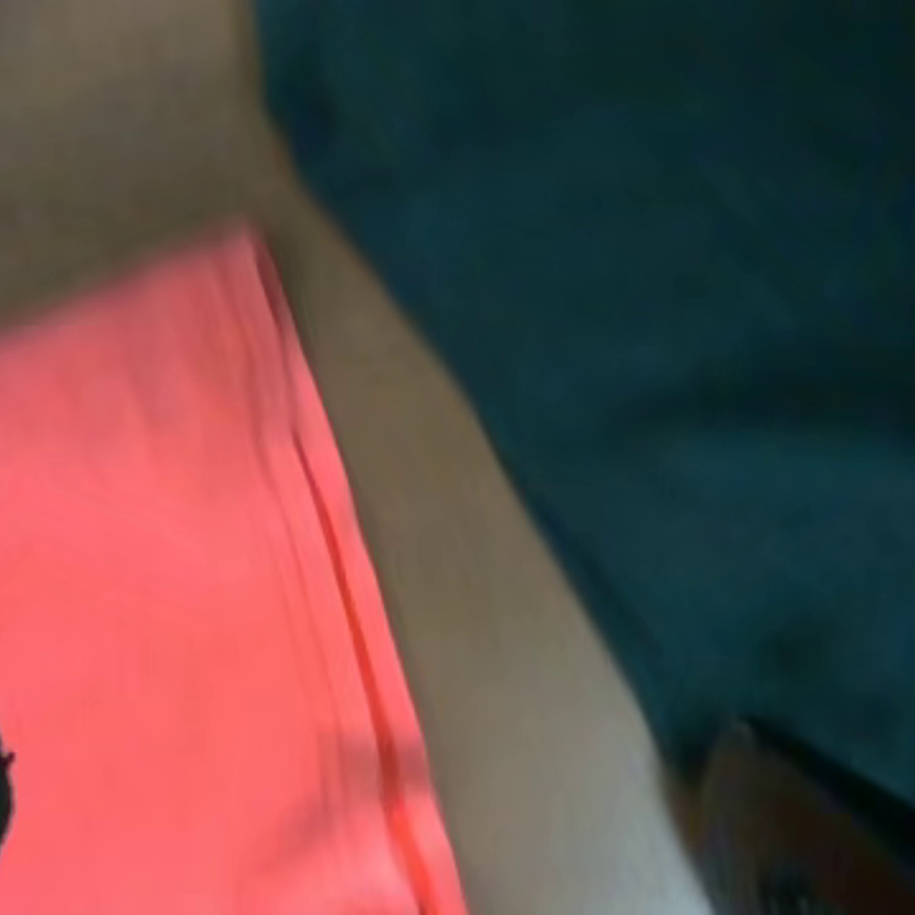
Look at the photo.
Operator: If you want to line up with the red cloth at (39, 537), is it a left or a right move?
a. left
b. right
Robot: a
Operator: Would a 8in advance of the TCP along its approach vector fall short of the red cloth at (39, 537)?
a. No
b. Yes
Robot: a
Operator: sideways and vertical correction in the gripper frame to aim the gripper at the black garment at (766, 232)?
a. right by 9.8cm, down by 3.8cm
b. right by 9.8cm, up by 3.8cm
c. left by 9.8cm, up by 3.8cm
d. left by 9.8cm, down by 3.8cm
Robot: b
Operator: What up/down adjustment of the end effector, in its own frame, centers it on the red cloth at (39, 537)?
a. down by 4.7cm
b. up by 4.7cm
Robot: a
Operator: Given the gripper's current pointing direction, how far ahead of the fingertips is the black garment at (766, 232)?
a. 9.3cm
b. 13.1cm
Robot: b
